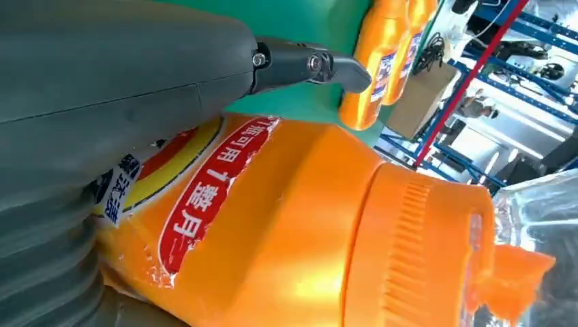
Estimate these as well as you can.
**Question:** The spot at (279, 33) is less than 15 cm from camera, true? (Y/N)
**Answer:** N

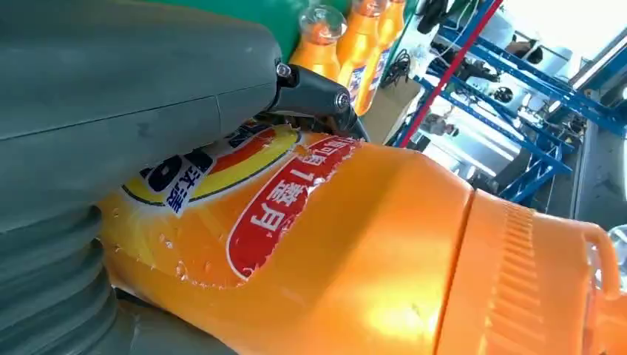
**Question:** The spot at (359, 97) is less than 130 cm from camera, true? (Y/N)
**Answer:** Y

